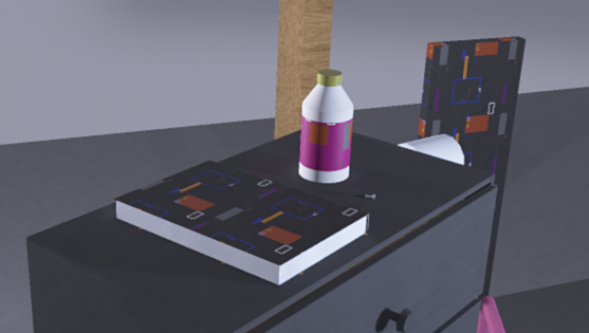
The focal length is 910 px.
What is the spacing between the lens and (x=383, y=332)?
1.015m

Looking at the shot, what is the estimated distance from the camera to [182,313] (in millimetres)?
826

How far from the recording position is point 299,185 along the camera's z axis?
111.5 cm

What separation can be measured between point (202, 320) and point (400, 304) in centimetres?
29.6

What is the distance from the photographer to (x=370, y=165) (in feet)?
3.893

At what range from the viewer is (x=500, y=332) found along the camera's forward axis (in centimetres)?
156.3

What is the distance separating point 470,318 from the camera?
121.3 centimetres

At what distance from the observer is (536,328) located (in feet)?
6.962

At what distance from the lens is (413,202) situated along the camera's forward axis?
108.2cm

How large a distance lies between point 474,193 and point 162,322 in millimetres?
514

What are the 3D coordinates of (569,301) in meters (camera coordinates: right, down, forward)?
(0.679, 0.335, 2.244)

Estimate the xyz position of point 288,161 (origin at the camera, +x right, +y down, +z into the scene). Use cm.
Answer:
(-0.8, -0.7, 118.8)

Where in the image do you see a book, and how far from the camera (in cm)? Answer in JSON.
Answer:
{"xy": [243, 220], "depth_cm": 96.0}

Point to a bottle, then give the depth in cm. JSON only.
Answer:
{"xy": [326, 130], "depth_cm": 110.0}

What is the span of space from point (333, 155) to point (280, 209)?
0.501 feet
